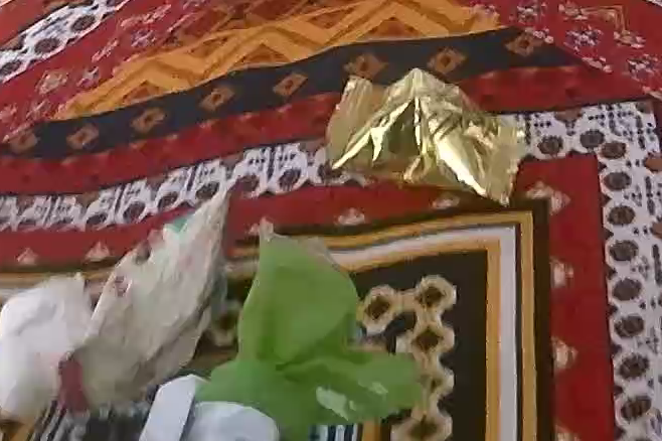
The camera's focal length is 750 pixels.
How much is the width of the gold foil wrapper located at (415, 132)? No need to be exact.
Something like 37 millimeters.

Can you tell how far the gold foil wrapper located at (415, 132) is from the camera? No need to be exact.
Maybe 242 millimeters.

